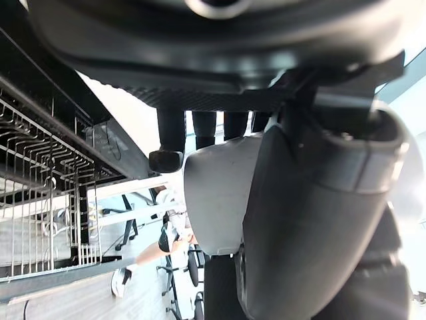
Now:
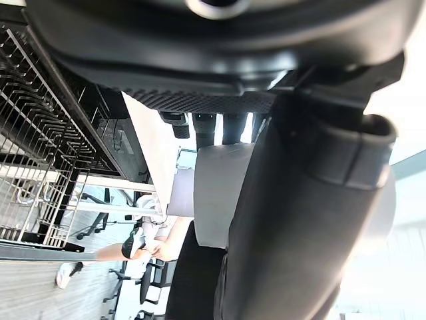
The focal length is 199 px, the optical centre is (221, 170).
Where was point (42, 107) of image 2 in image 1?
[17, 133]
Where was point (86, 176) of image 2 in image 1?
[94, 189]
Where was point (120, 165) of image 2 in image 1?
[122, 167]
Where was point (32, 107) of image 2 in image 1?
[9, 136]
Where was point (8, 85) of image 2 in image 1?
out of view
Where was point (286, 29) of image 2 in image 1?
on the gripper
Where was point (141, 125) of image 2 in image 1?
[117, 108]
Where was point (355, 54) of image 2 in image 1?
on the gripper
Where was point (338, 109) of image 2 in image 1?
on the gripper
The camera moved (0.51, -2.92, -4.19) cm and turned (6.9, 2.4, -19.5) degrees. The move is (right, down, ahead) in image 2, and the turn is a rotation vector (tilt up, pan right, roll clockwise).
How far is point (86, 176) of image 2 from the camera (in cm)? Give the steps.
Same point in image 1: (94, 189)
Lens distortion: small
Without the rotation = (94, 189) rotated by (-6.9, -2.4, 19.5) degrees = (78, 167)
Disparity in y = 167 - 176 = -9 px, too small to triangulate
Depth ≈ 71.7 cm
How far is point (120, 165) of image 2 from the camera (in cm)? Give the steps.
Same point in image 1: (122, 167)
Lens distortion: small
Without the rotation = (122, 167) rotated by (-6.9, -2.4, 19.5) degrees = (115, 156)
Disparity in y = 156 - 165 = -9 px, too small to triangulate
Depth ≈ 63.0 cm
